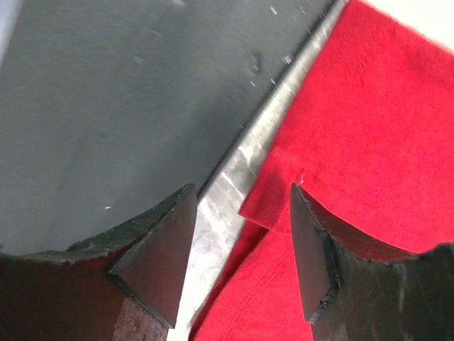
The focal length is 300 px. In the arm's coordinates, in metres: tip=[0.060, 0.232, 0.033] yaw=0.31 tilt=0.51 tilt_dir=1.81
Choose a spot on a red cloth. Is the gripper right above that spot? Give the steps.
Red cloth: at (384, 136)
Where the gripper would land: (242, 172)
Offset right in the image ≈ 0.075 m
Offset up in the image ≈ 0.022 m
Image right, in the arm's axes = (cos(yaw), sin(yaw)) = (cos(0.31), sin(0.31)) = (0.952, 0.305)
Image up, in the arm's axes = (-sin(yaw), cos(yaw)) = (-0.305, 0.952)
Move = offset right * image right + offset up * image up = 0.075 * (0.952, 0.305) + 0.022 * (-0.305, 0.952) = (0.065, 0.044) m
New position = tip + move = (0.060, 0.232) + (0.065, 0.044) = (0.125, 0.276) m
Length of the move = sqrt(0.065^2 + 0.044^2) = 0.078 m
Lined up (within 0.02 m)? 0.078 >= 0.02, so no
